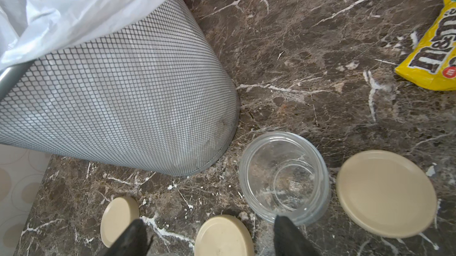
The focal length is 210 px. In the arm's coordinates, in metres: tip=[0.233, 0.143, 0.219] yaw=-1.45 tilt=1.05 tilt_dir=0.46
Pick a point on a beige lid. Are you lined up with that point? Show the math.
Beige lid: pixel (385, 189)
Spot straight below the gripper: (297, 231)
Gap right in the image ≈ 0.098 m
Gap up in the image ≈ 0.035 m
Image right, in the arm's axes = (cos(yaw), sin(yaw)) = (cos(-1.45), sin(-1.45)) = (0.121, -0.993)
Image up, in the arm's axes = (-sin(yaw), cos(yaw)) = (0.993, 0.121)
Move = gap right × image right + gap up × image up = 0.098 × (0.121, -0.993) + 0.035 × (0.993, 0.121) = (0.047, -0.093) m
Target = tip + move = (0.233, 0.143) + (0.047, -0.093) = (0.280, 0.050) m
Distance to move = √(0.047² + (-0.093)²) = 0.104 m
Lined up (within 0.02 m)? 0.104 ≥ 0.02, so no
